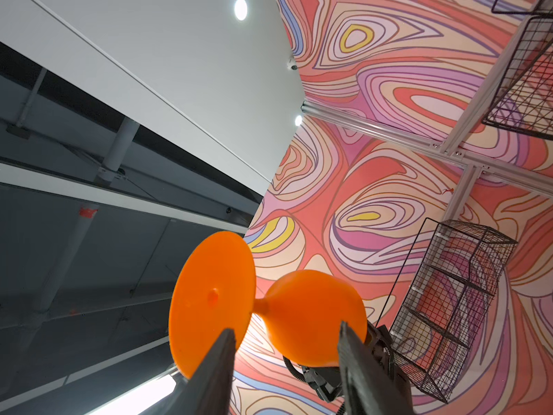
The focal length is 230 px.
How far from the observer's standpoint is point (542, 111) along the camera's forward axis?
1.452ft

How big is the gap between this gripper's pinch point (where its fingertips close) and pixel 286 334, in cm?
10.9

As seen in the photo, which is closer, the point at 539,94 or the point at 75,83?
the point at 539,94

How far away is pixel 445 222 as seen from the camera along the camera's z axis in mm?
642

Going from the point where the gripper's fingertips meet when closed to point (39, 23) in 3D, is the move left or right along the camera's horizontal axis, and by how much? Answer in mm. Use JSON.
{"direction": "left", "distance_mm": 1022}

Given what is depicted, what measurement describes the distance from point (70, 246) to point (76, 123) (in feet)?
2.577

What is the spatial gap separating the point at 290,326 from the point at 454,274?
0.625 m

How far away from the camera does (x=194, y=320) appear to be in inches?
5.35

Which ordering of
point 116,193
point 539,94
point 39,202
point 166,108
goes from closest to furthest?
point 539,94
point 116,193
point 166,108
point 39,202

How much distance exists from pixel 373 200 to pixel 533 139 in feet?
1.229

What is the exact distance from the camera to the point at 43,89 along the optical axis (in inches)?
56.38

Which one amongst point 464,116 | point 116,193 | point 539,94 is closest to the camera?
point 539,94

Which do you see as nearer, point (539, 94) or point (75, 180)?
point (539, 94)

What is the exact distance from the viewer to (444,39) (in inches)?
16.68

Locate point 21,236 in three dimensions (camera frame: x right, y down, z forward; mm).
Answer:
(-2007, 209, 1871)

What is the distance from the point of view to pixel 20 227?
1842mm

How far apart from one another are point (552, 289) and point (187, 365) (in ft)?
2.771

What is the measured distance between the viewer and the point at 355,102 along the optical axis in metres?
0.729

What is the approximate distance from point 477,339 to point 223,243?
768 millimetres

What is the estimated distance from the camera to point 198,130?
191.2cm

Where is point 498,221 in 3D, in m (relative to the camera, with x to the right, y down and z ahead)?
(0.604, 0.035, 0.613)

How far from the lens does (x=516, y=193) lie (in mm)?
610

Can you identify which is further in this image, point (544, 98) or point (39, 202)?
point (39, 202)

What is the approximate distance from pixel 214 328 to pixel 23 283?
290.6cm

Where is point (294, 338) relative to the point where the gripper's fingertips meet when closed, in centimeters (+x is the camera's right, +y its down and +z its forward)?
(1.4, 5.1, 9.6)

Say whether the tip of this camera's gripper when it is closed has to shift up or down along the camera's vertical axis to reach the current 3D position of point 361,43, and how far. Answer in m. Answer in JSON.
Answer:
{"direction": "up", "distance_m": 0.408}

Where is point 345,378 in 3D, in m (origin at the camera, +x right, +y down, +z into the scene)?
(0.025, 0.058, 0.083)
